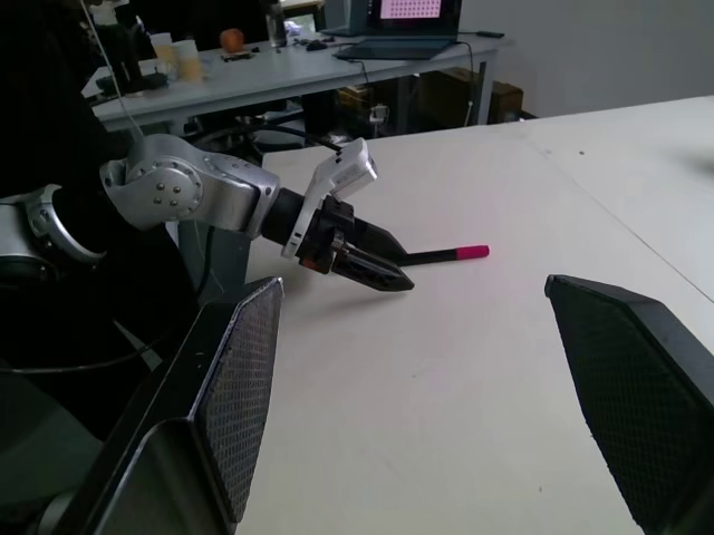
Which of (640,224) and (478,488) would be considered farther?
(640,224)

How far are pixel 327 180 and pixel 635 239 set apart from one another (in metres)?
0.296

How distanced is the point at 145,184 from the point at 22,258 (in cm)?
10.2

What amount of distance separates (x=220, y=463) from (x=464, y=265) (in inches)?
14.14

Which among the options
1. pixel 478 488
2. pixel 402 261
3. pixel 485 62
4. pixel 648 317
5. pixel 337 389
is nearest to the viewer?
pixel 648 317

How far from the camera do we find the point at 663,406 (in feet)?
0.212

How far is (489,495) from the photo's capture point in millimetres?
236

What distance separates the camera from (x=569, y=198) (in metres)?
0.482

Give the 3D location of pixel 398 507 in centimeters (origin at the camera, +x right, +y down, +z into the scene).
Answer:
(2.6, 13.1, 23.8)

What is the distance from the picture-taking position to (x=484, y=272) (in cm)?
39.0

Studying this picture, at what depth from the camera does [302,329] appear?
361 millimetres

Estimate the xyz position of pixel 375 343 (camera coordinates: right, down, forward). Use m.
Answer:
(0.019, 0.059, 0.338)

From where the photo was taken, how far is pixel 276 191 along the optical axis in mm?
340

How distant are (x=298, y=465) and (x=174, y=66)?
1241mm

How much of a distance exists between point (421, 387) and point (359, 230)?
0.136m

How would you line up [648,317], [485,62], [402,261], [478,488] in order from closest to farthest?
[648,317], [478,488], [402,261], [485,62]

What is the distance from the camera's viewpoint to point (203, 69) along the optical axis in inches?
51.69

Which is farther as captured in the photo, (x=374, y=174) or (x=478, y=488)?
(x=374, y=174)

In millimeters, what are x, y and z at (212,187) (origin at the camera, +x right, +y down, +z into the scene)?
(-101, -58, 319)

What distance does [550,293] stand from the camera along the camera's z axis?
0.104 m

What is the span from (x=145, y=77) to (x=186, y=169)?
990 mm

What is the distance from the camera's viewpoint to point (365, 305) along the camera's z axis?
0.374 meters

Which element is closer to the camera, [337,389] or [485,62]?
[337,389]
